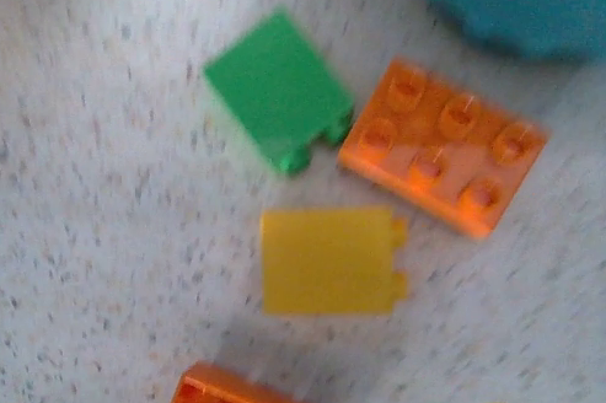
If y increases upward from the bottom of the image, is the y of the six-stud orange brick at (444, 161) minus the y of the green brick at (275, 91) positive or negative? negative
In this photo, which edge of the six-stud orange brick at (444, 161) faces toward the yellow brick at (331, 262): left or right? left
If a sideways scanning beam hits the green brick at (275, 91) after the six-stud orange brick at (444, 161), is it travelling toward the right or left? left
